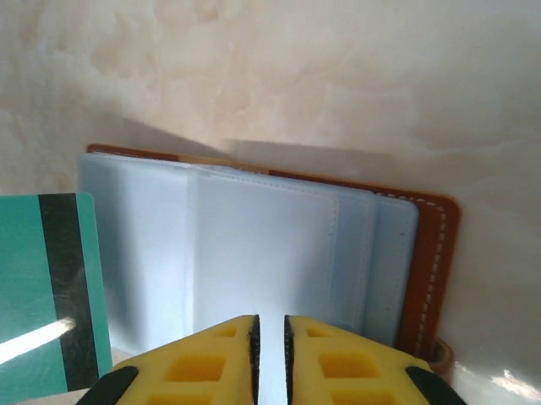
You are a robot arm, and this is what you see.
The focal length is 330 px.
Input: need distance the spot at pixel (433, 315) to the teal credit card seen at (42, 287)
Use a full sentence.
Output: The distance of the spot at pixel (433, 315) from the teal credit card seen at (42, 287) is about 13.7 cm.
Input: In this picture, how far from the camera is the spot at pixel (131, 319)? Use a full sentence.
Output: The estimated depth of the spot at pixel (131, 319) from the camera is 15.2 cm.
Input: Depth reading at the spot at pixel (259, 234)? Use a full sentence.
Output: Relative to the camera, the spot at pixel (259, 234) sits at a depth of 10.8 cm.
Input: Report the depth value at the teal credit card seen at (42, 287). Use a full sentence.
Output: The image puts the teal credit card seen at (42, 287) at a depth of 12.7 cm.
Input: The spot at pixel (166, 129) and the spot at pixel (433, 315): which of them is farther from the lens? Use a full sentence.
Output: Seen from the camera, of the spot at pixel (166, 129) and the spot at pixel (433, 315) the further one is the spot at pixel (166, 129).
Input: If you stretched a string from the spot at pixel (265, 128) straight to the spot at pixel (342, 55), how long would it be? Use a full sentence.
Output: The vector from the spot at pixel (265, 128) to the spot at pixel (342, 55) has a length of 3.4 cm.
